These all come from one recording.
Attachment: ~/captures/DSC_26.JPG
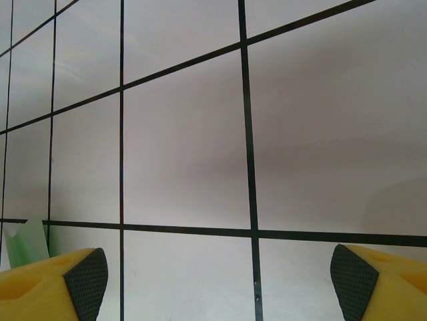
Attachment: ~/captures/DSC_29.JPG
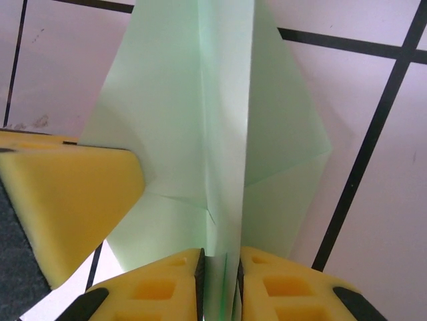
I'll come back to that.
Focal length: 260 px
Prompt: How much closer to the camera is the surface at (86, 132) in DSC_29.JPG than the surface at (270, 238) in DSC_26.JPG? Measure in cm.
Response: 3.5 centimetres

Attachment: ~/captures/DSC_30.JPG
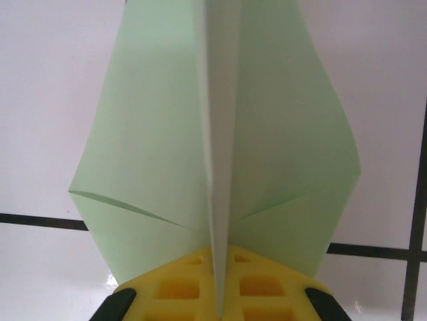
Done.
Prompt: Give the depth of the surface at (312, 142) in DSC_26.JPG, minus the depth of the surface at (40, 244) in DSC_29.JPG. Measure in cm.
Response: 5.9 centimetres

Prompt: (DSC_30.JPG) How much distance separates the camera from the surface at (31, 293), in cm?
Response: 10.7 centimetres

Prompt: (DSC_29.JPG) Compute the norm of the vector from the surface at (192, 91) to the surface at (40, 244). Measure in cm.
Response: 6.4 centimetres

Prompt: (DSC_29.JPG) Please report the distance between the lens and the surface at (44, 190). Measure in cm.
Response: 6.1 centimetres

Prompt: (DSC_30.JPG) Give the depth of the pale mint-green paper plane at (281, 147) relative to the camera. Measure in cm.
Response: 8.7 centimetres

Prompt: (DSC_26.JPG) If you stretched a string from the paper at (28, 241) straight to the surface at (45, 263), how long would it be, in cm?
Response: 21.6 centimetres

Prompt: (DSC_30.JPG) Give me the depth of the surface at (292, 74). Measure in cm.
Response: 8.4 centimetres

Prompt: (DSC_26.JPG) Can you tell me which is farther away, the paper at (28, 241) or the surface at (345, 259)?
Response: The paper at (28, 241)

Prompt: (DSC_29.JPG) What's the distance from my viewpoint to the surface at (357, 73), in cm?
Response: 8.8 centimetres

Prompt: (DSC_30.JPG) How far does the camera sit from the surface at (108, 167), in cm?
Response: 9.6 centimetres

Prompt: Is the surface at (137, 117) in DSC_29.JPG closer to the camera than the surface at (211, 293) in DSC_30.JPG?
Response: No

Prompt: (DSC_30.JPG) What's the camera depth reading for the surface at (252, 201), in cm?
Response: 9.0 centimetres

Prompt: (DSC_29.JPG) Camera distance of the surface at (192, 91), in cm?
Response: 9.3 centimetres

